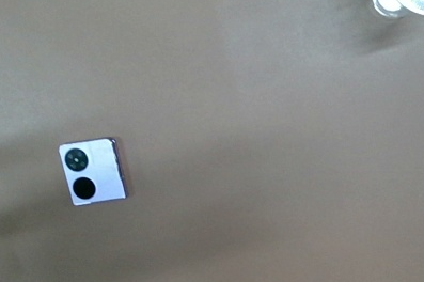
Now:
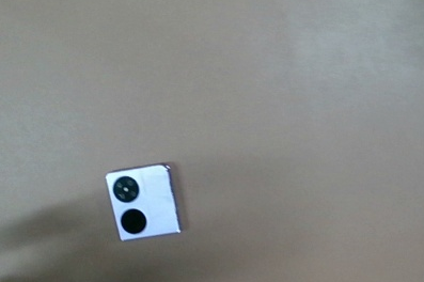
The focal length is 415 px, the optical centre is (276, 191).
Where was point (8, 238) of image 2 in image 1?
out of view
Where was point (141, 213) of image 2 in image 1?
[90, 181]
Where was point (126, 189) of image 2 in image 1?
[76, 160]
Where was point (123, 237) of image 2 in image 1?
[75, 202]
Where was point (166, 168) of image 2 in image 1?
[111, 141]
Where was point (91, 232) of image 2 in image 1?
[48, 197]
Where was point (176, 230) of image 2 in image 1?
[122, 196]
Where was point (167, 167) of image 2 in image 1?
[112, 140]
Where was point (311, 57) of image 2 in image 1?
[237, 43]
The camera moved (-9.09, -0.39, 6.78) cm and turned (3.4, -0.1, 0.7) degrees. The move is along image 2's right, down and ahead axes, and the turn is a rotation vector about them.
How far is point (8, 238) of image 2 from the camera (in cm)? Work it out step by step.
Same point in image 1: out of view, so can't triangulate
Depth ~ 51.0 cm
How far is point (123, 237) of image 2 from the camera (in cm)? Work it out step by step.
Same point in image 1: (75, 202)
Lens distortion: small
Without the rotation = (75, 202) rotated by (-3.4, 0.1, -0.7) degrees = (75, 229)
Parallax in x = 75 - 123 = -48 px
Pixels from centre = 75 - 276 = -201 px
Depth = (focal length * move right - pixels from centre * move ahead) / parallax = (415 * (-9.09) - (-201) * 6.78) / (-48) = (-3772.35 - (-1362.78)) / (-48) = -2409.57 / (-48) = 50.2 cm
